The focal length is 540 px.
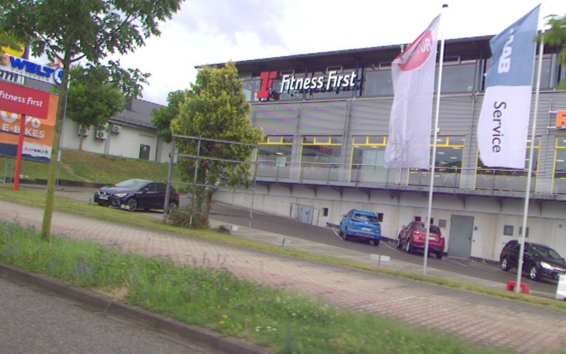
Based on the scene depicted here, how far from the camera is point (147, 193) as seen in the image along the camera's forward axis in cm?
2576

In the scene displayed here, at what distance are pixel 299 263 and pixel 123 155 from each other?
46.4 m

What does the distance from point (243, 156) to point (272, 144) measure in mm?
18241

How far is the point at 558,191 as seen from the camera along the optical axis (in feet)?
75.9

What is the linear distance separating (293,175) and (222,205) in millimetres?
5545

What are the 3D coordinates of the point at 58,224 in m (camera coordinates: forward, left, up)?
(17.00, 6.35, -1.39)

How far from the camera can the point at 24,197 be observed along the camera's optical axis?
85.2ft

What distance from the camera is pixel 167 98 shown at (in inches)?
2243

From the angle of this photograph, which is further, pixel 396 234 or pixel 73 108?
pixel 73 108

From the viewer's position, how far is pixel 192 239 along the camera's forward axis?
1638 cm

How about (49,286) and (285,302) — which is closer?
(285,302)

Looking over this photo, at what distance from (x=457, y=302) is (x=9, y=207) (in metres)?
18.1

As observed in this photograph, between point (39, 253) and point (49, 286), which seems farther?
point (39, 253)

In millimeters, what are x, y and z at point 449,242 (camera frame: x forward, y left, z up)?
(28137, -9032, -3377)

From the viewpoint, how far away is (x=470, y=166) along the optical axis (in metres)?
27.8

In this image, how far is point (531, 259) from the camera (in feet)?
69.6

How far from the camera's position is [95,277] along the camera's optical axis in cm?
816

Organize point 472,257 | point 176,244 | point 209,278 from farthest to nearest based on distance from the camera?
point 472,257 > point 176,244 > point 209,278

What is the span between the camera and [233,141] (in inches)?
779

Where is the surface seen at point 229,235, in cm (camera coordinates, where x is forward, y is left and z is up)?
(1916, 177, -197)

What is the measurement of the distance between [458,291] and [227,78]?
12322 mm

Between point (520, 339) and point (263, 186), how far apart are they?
3081 cm

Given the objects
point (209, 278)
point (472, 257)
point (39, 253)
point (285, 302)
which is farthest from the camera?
point (472, 257)
